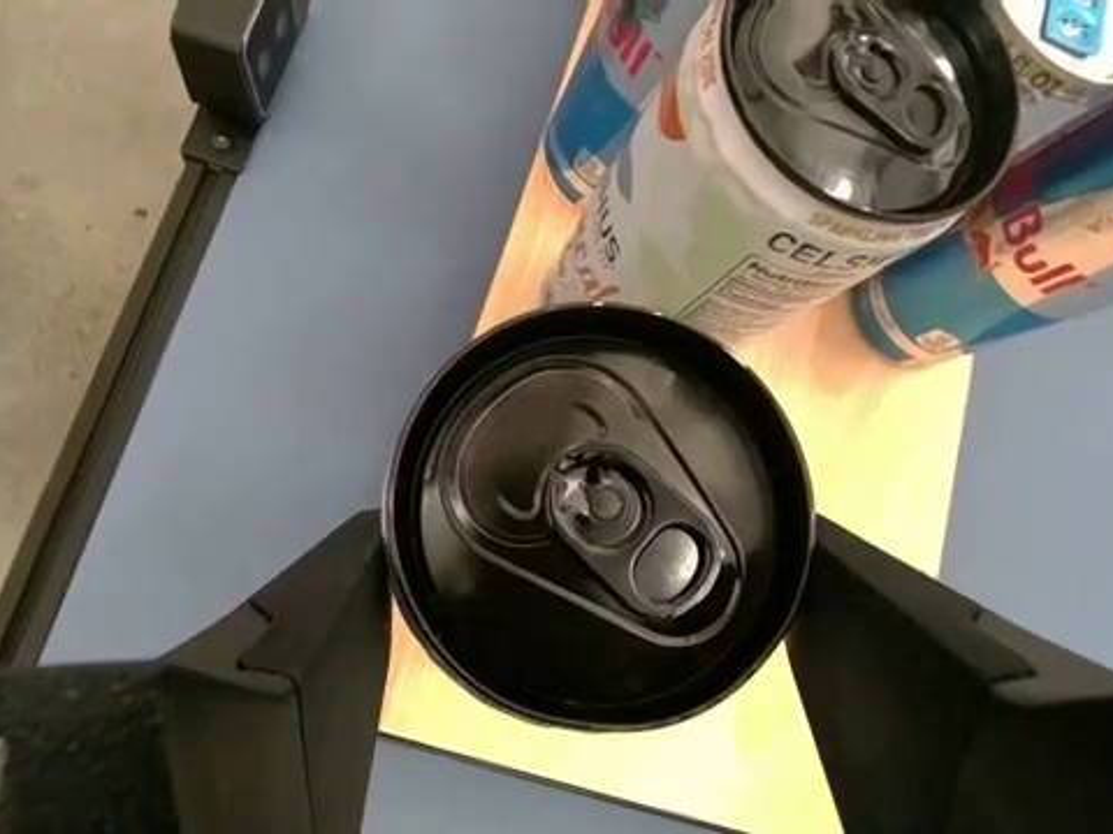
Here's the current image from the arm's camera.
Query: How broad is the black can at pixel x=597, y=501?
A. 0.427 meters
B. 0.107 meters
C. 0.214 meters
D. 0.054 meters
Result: D. 0.054 meters
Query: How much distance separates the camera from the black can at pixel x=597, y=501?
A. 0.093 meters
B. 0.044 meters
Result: A. 0.093 meters
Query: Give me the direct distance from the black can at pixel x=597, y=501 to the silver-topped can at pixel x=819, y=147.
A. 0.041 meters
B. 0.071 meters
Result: B. 0.071 meters
